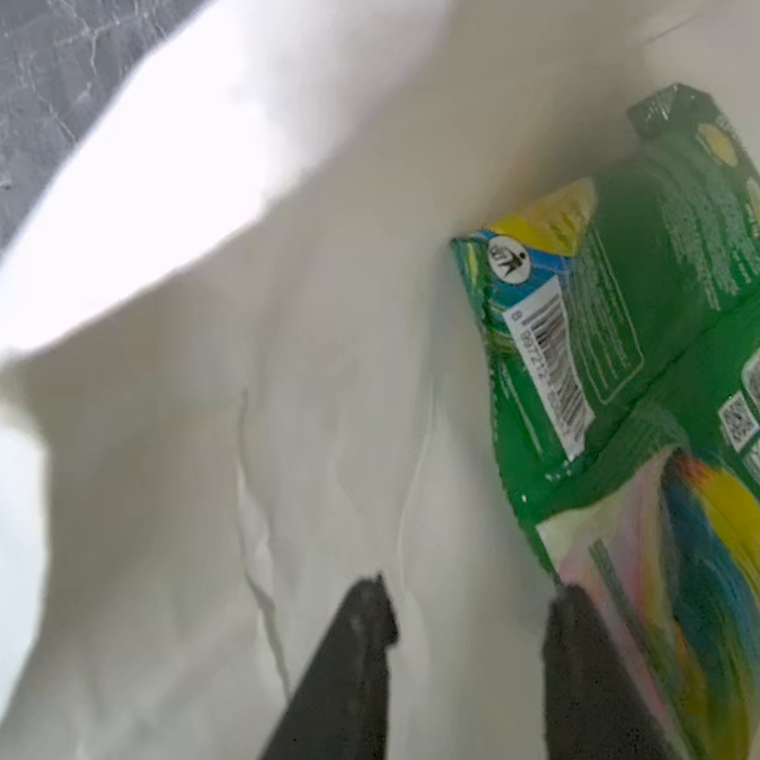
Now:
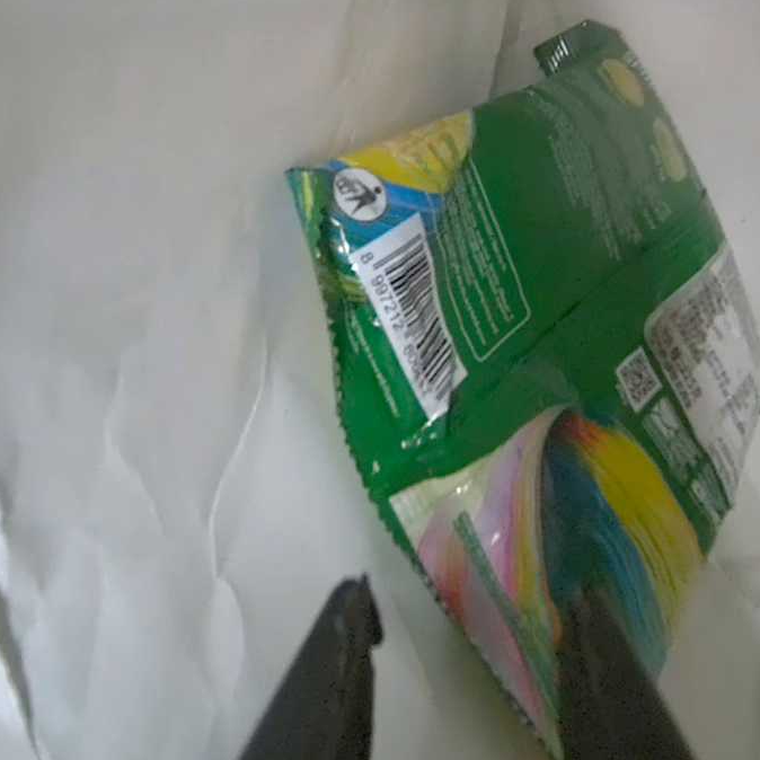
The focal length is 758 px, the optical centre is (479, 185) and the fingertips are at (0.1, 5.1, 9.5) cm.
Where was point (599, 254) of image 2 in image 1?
[702, 306]
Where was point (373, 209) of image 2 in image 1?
[521, 273]
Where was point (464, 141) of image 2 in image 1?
[588, 207]
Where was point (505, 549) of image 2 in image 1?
[633, 574]
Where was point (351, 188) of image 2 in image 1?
[501, 255]
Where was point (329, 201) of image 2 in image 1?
[487, 267]
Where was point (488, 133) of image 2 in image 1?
[608, 199]
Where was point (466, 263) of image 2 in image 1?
[591, 316]
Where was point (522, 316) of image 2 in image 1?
[637, 363]
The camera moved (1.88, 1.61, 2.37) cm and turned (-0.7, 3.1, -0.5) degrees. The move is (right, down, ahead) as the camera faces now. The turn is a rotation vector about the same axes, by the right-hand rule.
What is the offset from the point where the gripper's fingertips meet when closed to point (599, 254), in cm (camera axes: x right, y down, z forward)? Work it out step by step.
Match in image 1: (702, 306)
Lens distortion: small
Corrected for the turn = (702, 306) rotated by (0.7, -3.1, 0.5) degrees = (657, 297)
Disparity in x = 657 - 599 = 58 px
Pixels from centre = 657 - 479 = 178 px
Depth = (focal length * move right - pixels from centre * move ahead) / disparity = (758 * 1.88 - 178 * 2.37) / 58 = (1425.04 - 421.86) / 58 = 1003.18 / 58 = 17.3 cm
Right of the camera = (x - centre x) * depth / focal length = (599 - 479) * 17.3 / 758 = 2.7 cm
Down from the camera = (y - centre y) * depth / focal length = (254 - 185) * 17.3 / 758 = 1.6 cm
Offset = (right, down, depth) - fingertips = (2.7, 1.6, 17.3) - (0.1, 5.1, 9.5) = (2.6, -3.5, 7.8) cm
Between the fingers? no
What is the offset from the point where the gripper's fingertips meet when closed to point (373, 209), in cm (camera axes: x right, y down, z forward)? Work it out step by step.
Match in image 1: (521, 273)
Lens distortion: small
Corrected for the turn = (521, 273) rotated by (0.7, -3.1, 0.5) degrees = (479, 264)
Disparity in x = 479 - 373 = 106 px
Pixels from centre = 479 - 479 = 0 px
Depth = (focal length * move right - pixels from centre * move ahead) / disparity = (758 * 1.88 - 0 * 2.37) / 106 = (1425.04 - 0) / 106 = 1425.04 / 106 = 13.4 cm
Right of the camera = (x - centre x) * depth / focal length = (373 - 479) * 13.4 / 758 = -1.9 cm
Down from the camera = (y - centre y) * depth / focal length = (209 - 185) * 13.4 / 758 = 0.4 cm
Offset = (right, down, depth) - fingertips = (-1.9, 0.4, 13.4) - (0.1, 5.1, 9.5) = (-2.0, -4.7, 3.9) cm
Between the fingers? no
